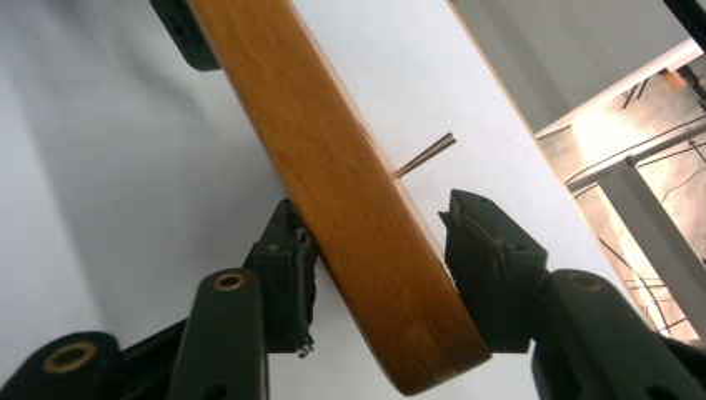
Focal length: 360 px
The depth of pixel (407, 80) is 32.3cm.
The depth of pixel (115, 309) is 14.3cm.
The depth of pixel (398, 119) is 29.3cm.
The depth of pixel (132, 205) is 16.2cm.
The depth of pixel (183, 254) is 16.5cm.
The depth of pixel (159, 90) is 19.1cm.
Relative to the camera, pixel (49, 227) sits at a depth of 14.2cm.
